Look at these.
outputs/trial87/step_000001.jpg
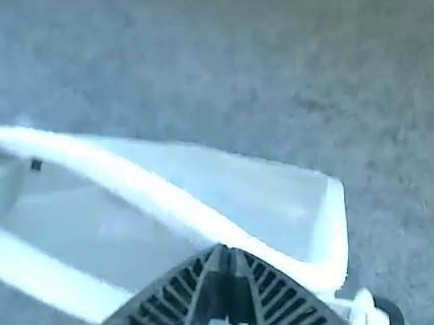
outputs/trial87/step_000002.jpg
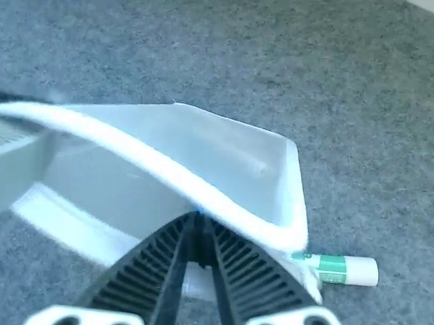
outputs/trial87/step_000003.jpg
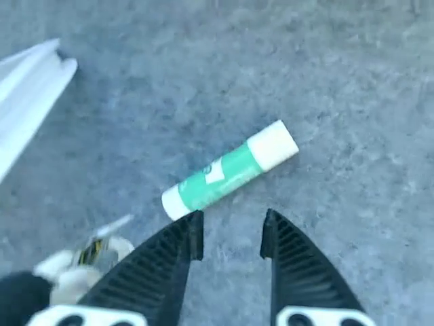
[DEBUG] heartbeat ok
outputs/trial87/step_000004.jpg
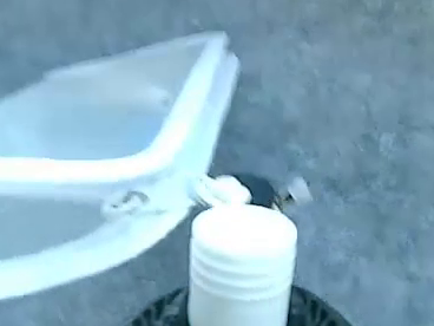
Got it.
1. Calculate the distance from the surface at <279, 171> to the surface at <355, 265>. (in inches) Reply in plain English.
As the crow flies, the surface at <279, 171> to the surface at <355, 265> is 2.7 inches.
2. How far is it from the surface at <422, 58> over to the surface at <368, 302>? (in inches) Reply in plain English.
Going straight from the surface at <422, 58> to the surface at <368, 302> covers 5.4 inches.
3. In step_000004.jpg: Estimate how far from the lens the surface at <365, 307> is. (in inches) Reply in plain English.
From where the picture was taken, the surface at <365, 307> is about 10.8 inches away.
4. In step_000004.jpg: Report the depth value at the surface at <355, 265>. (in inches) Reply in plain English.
The distance between the camera and the surface at <355, 265> comes out to 11.1 inches.
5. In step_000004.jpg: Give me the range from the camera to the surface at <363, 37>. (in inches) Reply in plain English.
In camera coordinates, the surface at <363, 37> has a depth of 11.9 inches.
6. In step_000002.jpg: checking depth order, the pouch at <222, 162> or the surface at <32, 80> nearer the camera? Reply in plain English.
Between the surface at <32, 80> and the pouch at <222, 162>, the nearer to the camera turns out to be the pouch at <222, 162>.
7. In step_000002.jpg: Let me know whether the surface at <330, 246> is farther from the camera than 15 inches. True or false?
False.
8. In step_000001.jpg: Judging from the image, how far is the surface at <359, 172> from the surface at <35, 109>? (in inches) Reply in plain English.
Going straight from the surface at <359, 172> to the surface at <35, 109> covers 9.1 inches.
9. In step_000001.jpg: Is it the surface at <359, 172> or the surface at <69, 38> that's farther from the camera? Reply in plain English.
Comparing the surface at <359, 172> with the surface at <69, 38>, the object at greater depth is the surface at <69, 38>.
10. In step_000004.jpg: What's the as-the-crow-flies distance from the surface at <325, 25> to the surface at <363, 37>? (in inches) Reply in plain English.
A straight line from the surface at <325, 25> to the surface at <363, 37> would be 1.0 inches long.
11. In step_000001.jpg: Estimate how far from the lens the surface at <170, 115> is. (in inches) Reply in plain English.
The surface at <170, 115> sits 12.7 inches from the camera.
